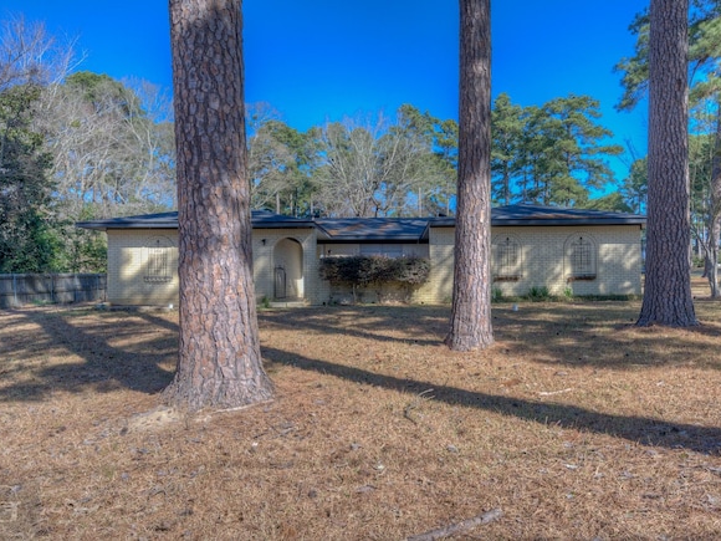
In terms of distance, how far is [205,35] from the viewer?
399 cm

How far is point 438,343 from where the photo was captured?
650 centimetres

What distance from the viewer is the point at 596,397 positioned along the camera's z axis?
408cm

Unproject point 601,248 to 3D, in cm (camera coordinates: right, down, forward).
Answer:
(809, -75, 1491)

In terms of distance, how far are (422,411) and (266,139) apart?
102ft

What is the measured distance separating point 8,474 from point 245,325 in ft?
6.10

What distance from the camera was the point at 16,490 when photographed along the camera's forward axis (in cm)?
263

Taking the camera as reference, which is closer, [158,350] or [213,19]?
[213,19]

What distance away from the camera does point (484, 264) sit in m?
6.08

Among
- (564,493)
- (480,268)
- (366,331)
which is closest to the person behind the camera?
(564,493)

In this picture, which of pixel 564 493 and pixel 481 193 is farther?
pixel 481 193

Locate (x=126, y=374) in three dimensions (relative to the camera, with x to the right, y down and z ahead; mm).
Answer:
(-2848, 1270, 5479)

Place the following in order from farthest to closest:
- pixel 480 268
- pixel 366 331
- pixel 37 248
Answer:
pixel 37 248
pixel 366 331
pixel 480 268

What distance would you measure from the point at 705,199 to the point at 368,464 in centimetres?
1558

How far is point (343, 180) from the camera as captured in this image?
30.6 meters

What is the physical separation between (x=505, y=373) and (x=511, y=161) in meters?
30.5

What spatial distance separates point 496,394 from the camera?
167 inches

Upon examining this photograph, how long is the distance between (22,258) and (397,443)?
802 inches

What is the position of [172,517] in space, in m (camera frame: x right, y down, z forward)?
(-0.95, 1.25, 2.28)

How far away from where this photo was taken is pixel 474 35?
20.3 ft

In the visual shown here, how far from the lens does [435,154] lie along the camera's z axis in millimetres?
33796

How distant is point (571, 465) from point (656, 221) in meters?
5.72
